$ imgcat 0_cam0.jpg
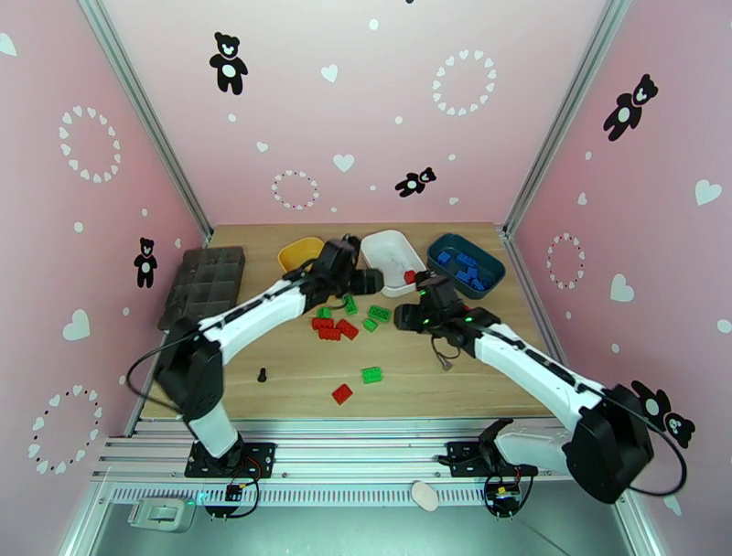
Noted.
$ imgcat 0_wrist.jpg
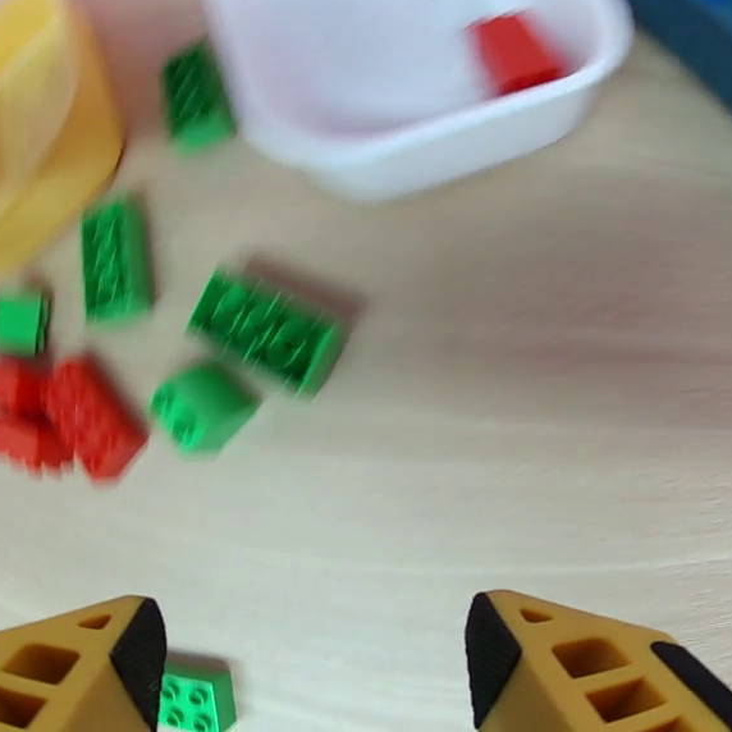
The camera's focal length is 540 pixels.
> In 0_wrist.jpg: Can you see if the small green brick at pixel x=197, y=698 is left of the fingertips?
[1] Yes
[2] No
1
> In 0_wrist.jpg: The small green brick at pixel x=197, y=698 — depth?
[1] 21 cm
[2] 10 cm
1
